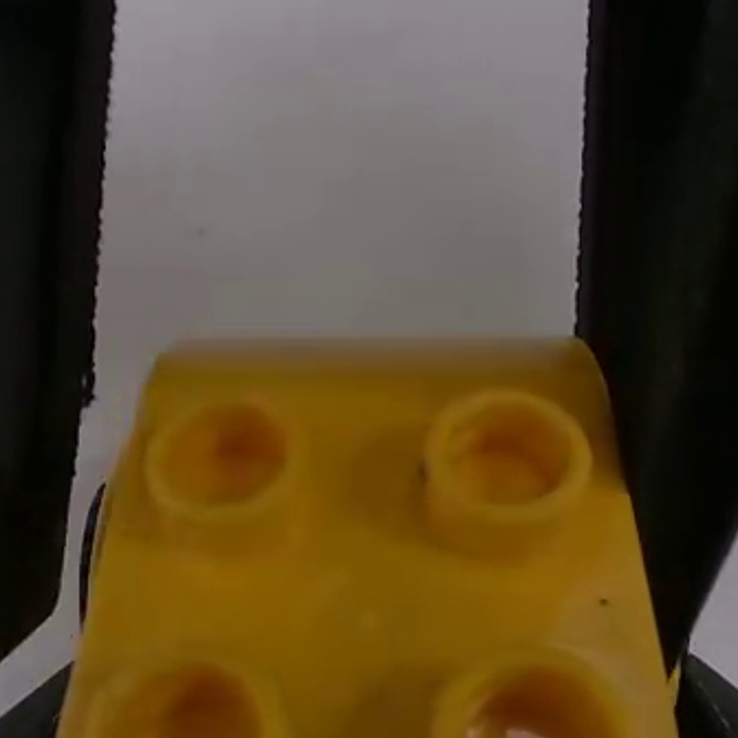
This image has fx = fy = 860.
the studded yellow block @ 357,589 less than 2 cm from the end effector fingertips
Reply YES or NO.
NO

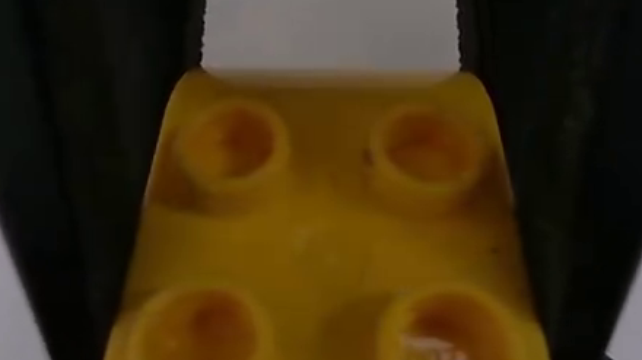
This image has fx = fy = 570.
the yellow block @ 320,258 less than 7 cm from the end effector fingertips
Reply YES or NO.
YES

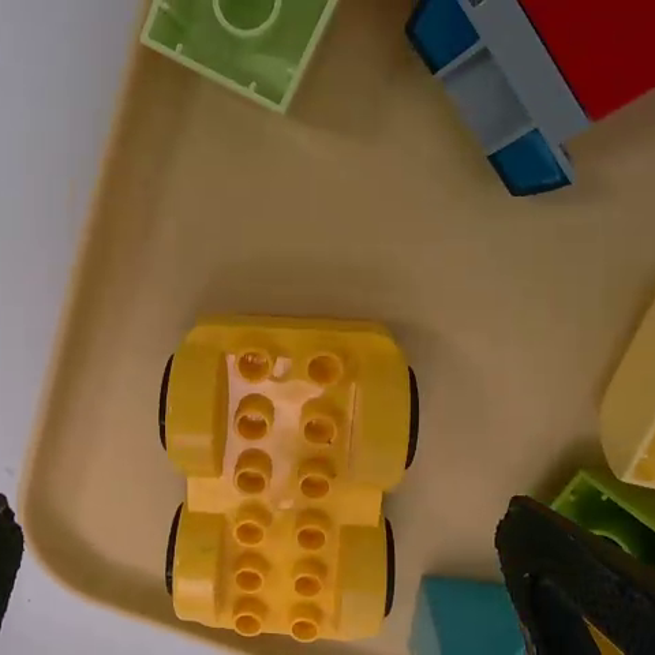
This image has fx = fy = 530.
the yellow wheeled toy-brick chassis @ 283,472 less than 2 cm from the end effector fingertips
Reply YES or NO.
NO

